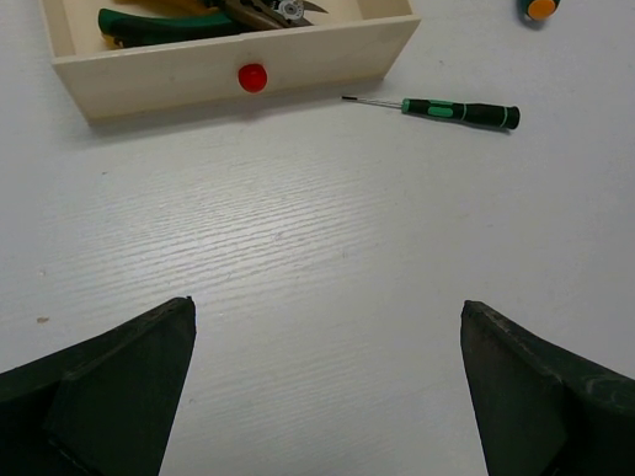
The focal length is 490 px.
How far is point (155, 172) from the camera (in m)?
0.329
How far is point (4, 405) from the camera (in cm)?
6.9
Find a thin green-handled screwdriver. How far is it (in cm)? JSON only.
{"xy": [473, 113], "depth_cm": 38.7}
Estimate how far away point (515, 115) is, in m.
0.393
